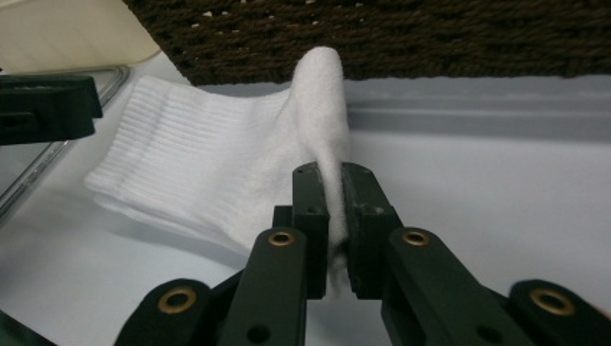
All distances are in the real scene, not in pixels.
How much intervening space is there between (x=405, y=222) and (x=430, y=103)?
0.224ft

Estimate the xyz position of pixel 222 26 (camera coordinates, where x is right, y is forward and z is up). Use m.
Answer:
(-0.050, 0.190, 0.090)

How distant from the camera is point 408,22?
0.148 m

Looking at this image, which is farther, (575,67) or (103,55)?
(103,55)

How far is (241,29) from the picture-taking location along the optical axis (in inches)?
7.37

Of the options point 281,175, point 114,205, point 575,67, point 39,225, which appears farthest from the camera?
point 39,225

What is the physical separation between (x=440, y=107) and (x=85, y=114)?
171 millimetres

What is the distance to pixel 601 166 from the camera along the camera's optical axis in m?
0.113

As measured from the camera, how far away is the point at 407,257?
0.064 meters

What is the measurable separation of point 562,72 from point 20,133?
241 millimetres

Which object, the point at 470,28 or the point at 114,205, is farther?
the point at 114,205

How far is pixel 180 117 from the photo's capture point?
6.39 inches

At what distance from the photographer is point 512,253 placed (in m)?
0.106

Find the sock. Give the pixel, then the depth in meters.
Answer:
(216, 157), 0.140 meters

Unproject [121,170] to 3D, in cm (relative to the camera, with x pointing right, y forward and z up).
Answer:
(-9.5, 16.3, 0.2)

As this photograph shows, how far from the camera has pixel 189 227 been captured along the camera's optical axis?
139mm

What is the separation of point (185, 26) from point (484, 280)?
0.694ft

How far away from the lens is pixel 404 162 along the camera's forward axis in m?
0.142
